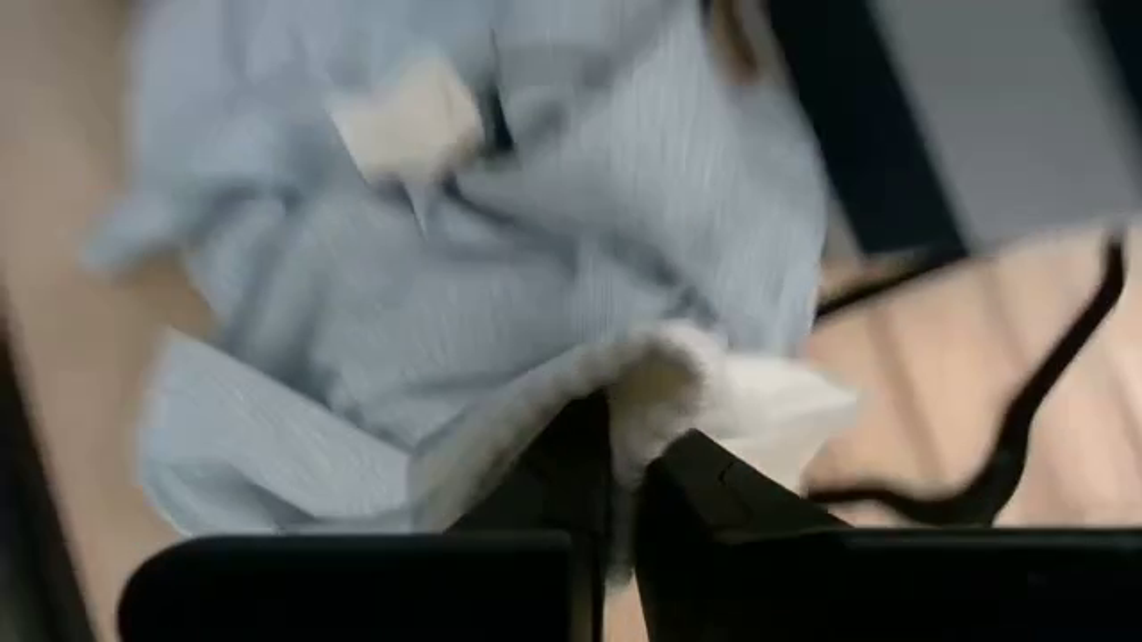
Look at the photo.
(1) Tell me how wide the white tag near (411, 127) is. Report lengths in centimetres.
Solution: 4.6 cm.
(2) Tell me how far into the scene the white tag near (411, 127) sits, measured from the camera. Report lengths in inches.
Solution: 7.9 in.
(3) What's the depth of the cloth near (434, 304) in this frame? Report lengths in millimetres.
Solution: 190 mm.
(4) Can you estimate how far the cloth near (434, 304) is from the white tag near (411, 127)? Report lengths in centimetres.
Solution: 6.3 cm.
